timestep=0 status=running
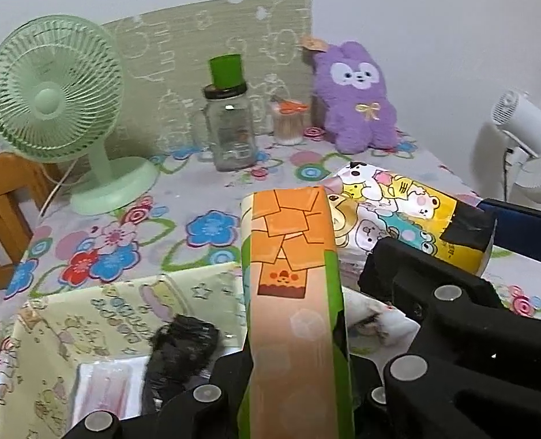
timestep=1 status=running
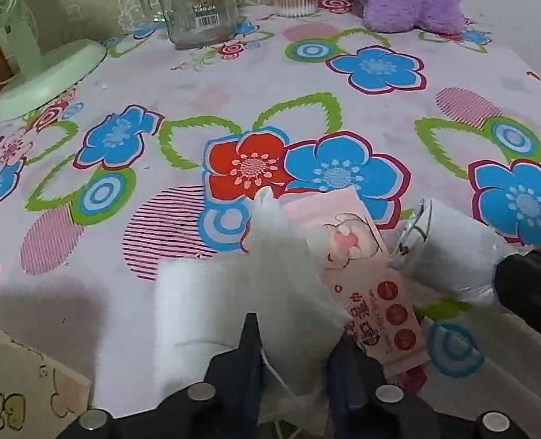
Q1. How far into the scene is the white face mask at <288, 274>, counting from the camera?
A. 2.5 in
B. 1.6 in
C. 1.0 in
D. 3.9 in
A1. D. 3.9 in

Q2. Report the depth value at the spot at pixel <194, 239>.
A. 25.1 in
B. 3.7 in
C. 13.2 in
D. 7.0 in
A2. D. 7.0 in

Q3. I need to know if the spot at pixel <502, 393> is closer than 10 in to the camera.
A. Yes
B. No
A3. A. Yes

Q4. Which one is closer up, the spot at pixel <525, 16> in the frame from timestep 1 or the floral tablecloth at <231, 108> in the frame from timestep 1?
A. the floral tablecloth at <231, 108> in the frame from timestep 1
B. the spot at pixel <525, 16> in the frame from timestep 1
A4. A. the floral tablecloth at <231, 108> in the frame from timestep 1

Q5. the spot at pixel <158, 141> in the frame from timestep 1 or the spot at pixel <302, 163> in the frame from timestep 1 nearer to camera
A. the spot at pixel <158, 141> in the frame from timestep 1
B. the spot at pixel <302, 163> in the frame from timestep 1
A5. B. the spot at pixel <302, 163> in the frame from timestep 1

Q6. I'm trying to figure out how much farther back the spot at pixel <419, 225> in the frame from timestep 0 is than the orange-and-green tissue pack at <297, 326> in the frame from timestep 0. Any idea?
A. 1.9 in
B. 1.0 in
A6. A. 1.9 in

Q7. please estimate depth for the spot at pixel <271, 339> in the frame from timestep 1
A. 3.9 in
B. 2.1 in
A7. A. 3.9 in

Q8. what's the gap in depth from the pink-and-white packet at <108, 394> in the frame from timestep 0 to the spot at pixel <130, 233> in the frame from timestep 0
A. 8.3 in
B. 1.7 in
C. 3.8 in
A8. A. 8.3 in

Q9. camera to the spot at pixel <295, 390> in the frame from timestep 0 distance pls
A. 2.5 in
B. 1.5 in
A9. A. 2.5 in

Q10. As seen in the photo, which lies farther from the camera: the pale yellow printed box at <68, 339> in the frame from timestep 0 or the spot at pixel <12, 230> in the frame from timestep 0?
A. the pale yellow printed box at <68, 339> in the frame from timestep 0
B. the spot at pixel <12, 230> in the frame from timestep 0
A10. B. the spot at pixel <12, 230> in the frame from timestep 0

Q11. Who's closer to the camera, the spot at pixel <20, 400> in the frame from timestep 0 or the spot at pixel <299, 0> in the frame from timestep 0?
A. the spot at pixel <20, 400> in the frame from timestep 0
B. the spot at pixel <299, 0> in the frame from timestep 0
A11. A. the spot at pixel <20, 400> in the frame from timestep 0

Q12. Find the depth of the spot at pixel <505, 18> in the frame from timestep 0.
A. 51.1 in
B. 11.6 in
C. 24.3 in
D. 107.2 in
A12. C. 24.3 in

